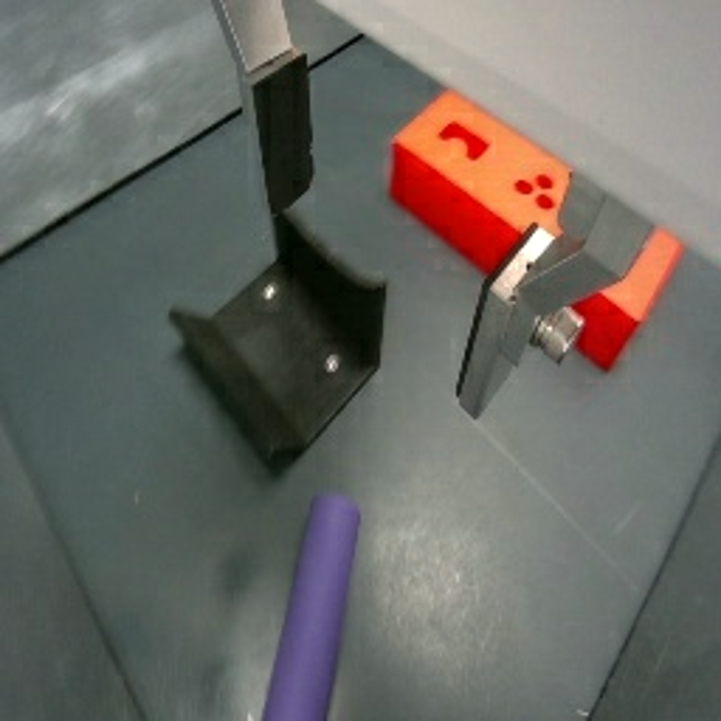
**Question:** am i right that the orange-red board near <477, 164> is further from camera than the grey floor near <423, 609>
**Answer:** Yes

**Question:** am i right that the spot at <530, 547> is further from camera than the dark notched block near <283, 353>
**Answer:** No

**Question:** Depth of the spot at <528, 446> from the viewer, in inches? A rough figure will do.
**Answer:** 13 in

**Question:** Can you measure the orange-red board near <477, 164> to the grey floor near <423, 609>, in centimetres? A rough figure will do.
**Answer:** 27 cm

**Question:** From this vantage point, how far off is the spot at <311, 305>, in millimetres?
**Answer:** 363 mm

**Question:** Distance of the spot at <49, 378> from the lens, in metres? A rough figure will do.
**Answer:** 0.34 m

